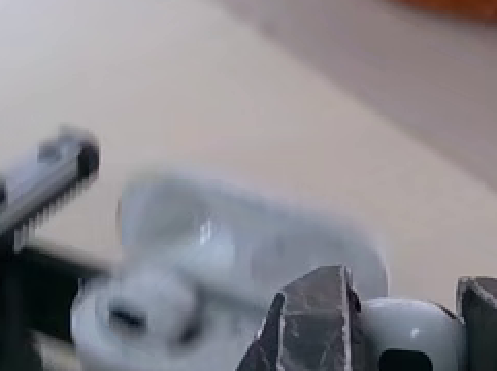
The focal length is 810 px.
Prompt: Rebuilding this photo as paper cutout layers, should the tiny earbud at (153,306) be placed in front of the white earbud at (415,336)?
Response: no

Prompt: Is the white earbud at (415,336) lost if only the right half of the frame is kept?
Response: no

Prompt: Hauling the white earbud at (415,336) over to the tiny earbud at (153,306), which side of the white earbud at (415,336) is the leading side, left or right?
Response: left

